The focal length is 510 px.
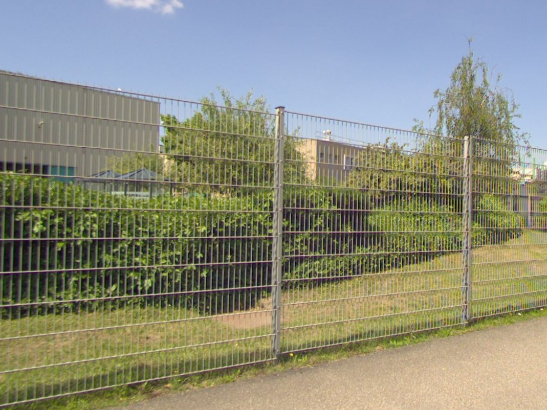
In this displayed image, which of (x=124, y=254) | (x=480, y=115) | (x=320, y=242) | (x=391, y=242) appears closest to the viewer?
(x=124, y=254)

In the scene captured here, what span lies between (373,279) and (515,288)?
2.17 m

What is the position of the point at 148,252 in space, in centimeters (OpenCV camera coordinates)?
(-145, 54, 611)

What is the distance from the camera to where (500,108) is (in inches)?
896

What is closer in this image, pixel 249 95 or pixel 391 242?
pixel 391 242

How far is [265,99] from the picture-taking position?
1390 cm

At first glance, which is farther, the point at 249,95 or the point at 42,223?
the point at 249,95

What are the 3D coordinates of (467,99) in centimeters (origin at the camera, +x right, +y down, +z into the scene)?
(871, -456, 2214)

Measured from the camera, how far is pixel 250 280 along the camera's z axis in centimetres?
675

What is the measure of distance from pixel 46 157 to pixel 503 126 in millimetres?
39396

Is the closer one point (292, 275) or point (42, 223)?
point (42, 223)

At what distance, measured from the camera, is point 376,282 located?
7334 mm

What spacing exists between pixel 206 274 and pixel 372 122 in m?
2.83

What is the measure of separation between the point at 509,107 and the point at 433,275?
17835 mm

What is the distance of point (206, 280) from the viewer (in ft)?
20.9

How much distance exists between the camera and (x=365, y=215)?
8.57 metres

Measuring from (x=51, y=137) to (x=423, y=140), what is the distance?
117 ft

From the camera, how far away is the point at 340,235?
8023 mm

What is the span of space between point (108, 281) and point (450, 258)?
6.27 metres

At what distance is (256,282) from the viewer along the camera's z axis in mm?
7025

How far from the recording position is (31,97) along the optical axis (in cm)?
4601

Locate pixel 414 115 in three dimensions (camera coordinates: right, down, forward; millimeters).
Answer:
(7030, -4279, 24754)

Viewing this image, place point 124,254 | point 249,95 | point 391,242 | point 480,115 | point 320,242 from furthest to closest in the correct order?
point 480,115 → point 249,95 → point 391,242 → point 320,242 → point 124,254
